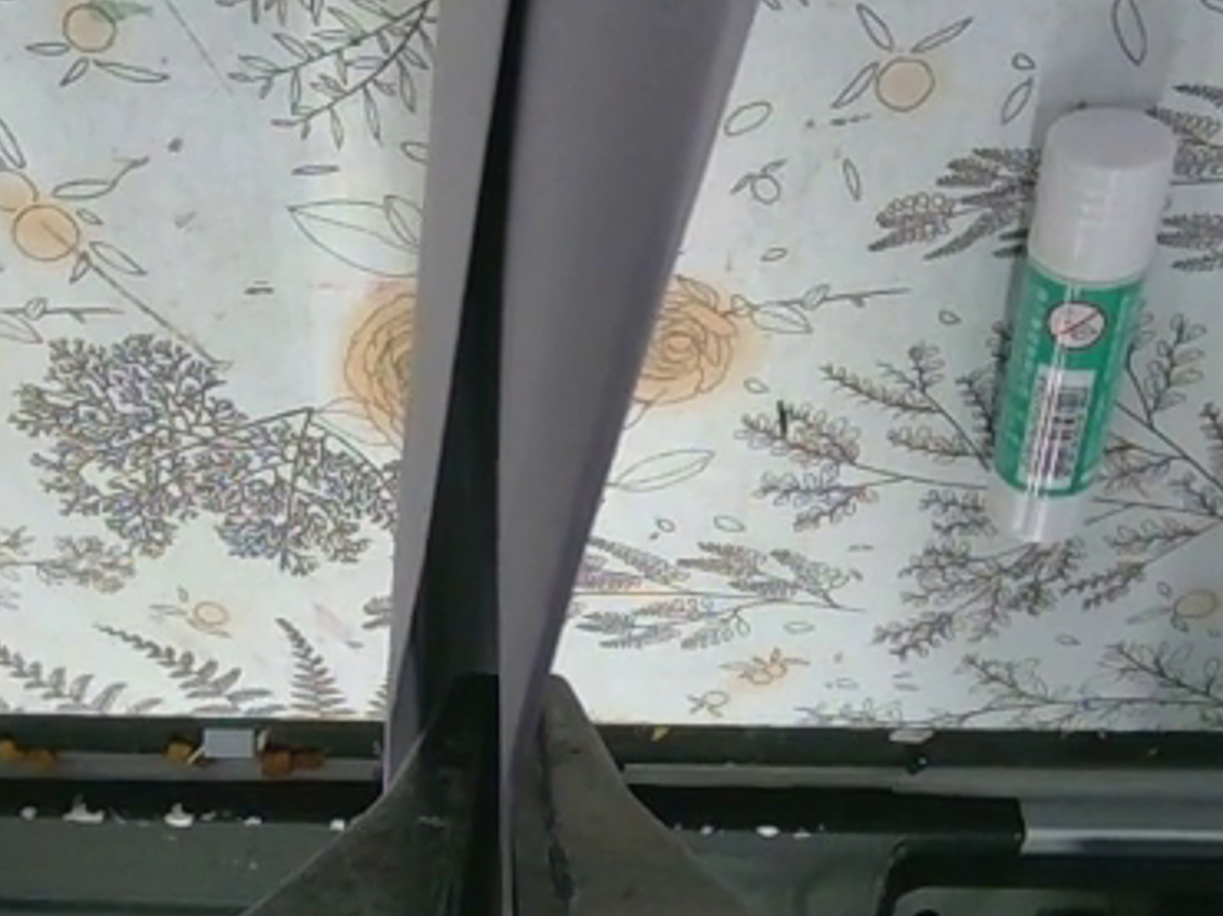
I'd like to know the width of the glue stick. Use millimeters.
20
For my lab report, what is the width of the green label in millimeters?
18
From the camera, how far is the green label in millimeters?
240
How far does the glue stick lie from the point of view of this shot in millimeters?
225
